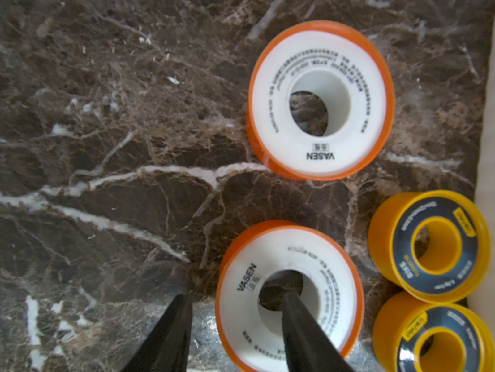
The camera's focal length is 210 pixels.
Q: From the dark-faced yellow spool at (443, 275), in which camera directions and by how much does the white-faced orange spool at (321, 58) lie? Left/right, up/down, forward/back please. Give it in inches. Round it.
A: Left by 3 in, up by 4 in and back by 0 in.
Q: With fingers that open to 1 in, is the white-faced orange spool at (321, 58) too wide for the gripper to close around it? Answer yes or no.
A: Yes.
